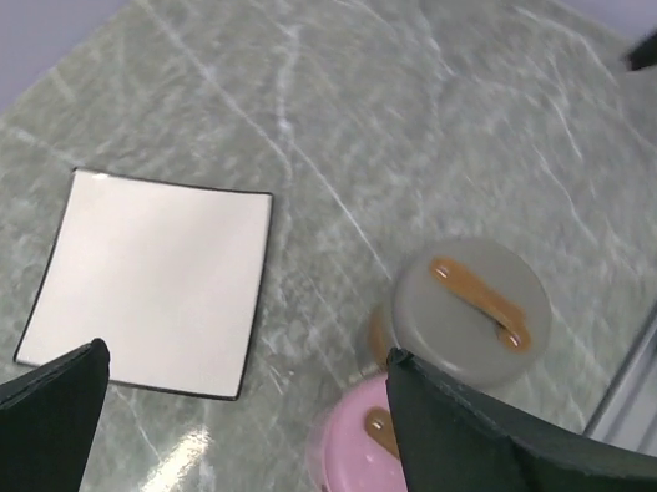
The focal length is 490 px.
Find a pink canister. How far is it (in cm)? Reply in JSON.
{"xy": [354, 463], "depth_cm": 29.6}
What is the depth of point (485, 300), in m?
0.320
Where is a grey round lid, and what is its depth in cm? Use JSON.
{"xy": [443, 326], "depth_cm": 32.4}
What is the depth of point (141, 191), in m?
0.514
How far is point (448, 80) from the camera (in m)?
0.582
